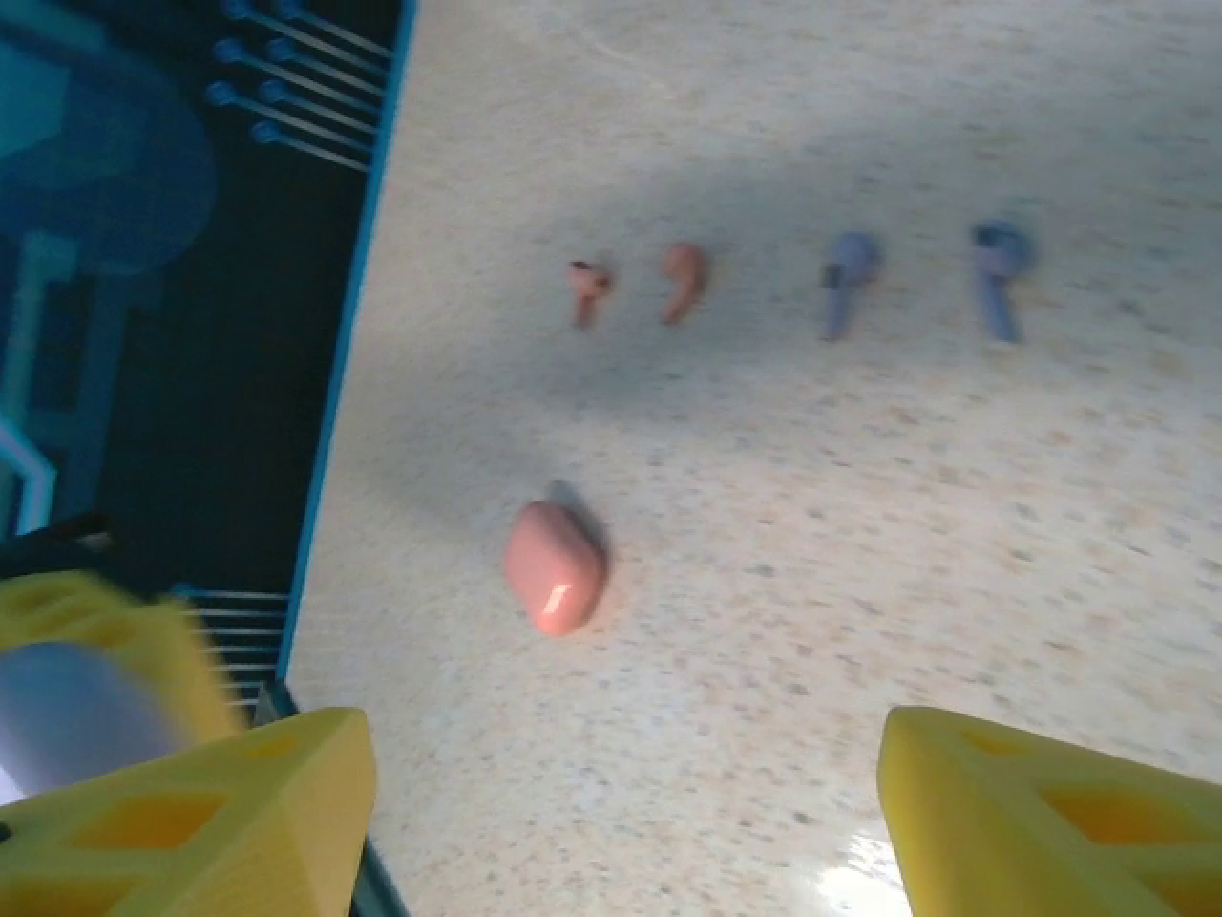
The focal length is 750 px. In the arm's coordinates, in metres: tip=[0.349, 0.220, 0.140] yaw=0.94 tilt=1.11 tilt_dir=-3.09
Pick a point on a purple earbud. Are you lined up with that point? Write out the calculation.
Purple earbud: pixel (854, 256)
Where the gripper would land if lowered straight down: (1068, 719)
Error right in the image ~ -0.030 m
Error up in the image ~ 0.131 m
Image right, in the arm's axes = (cos(yaw), sin(yaw)) = (cos(0.94), sin(0.94)) = (0.590, 0.808)
Image up, in the arm's axes = (-sin(yaw), cos(yaw)) = (-0.808, 0.590)
Move = error right * image right + error up * image up = -0.030 * (0.590, 0.808) + 0.131 * (-0.808, 0.590) = (-0.124, 0.053) m
New position = tip + move = (0.349, 0.220) + (-0.124, 0.053) = (0.225, 0.273) m
Distance to move = sqrt((-0.124)**2 + 0.053**2) = 0.135 m
Lined up (within 0.02 m)? 0.135 >= 0.02, so no
